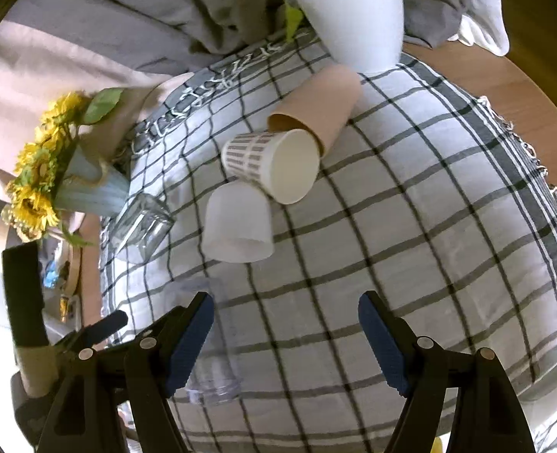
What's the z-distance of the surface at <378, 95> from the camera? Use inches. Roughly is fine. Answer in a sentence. Relative to the camera, the surface at <378, 95> sits at a depth of 9 inches.
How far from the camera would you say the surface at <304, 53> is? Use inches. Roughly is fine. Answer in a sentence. The estimated depth of the surface at <304, 53> from the camera is 12 inches.
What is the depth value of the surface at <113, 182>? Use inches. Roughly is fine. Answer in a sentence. In this image, the depth of the surface at <113, 182> is roughly 15 inches.
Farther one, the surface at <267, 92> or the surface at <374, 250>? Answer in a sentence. Seen from the camera, of the surface at <267, 92> and the surface at <374, 250> the further one is the surface at <267, 92>.
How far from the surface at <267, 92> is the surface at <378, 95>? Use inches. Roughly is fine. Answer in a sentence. The distance of the surface at <378, 95> from the surface at <267, 92> is about 7 inches.
